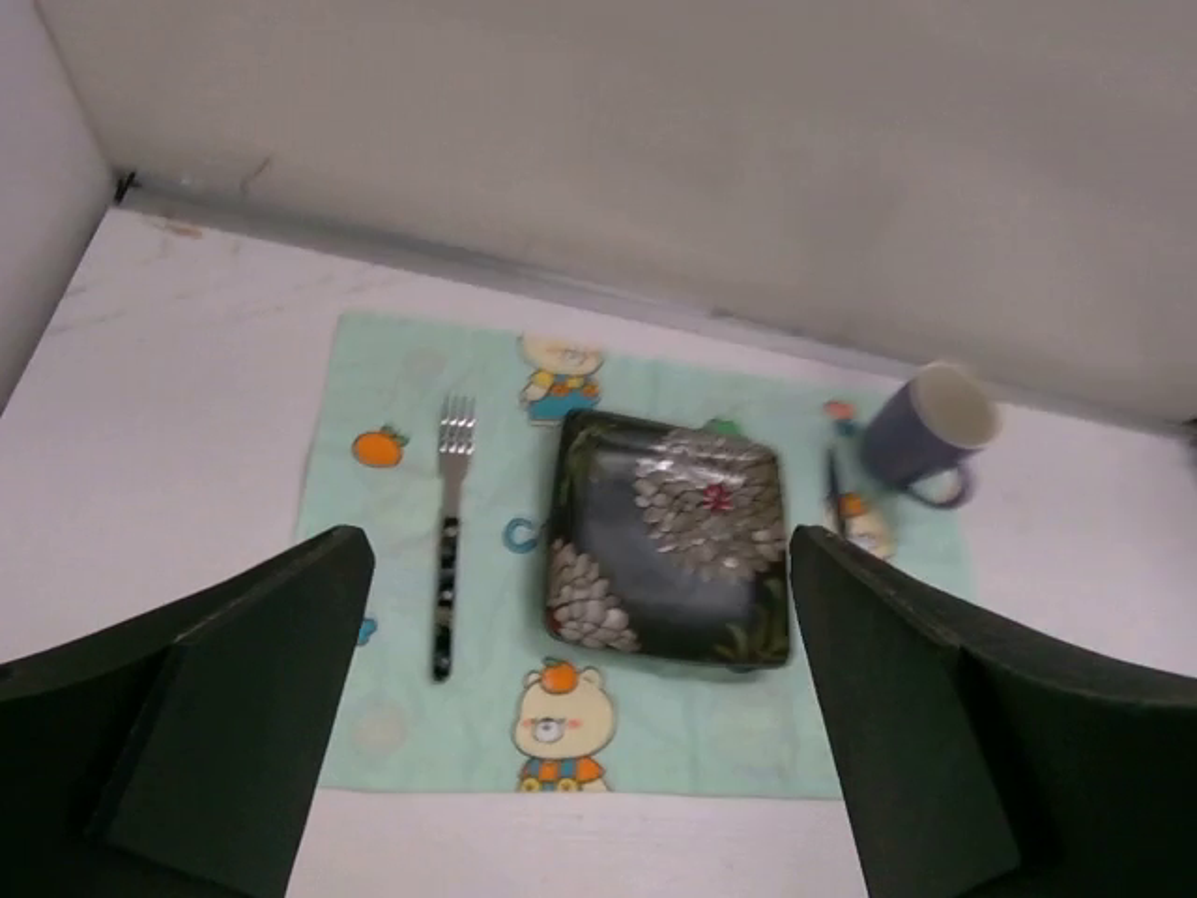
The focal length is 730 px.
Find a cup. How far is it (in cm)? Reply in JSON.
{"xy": [941, 420], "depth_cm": 62.1}
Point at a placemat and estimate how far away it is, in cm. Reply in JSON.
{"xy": [676, 728], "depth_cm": 51.8}
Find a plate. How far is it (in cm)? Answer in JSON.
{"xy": [666, 534], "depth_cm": 57.7}
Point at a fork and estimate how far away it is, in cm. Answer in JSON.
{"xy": [455, 448], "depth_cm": 57.0}
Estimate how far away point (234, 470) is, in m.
0.516
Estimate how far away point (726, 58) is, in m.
0.497
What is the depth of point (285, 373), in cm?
56.1
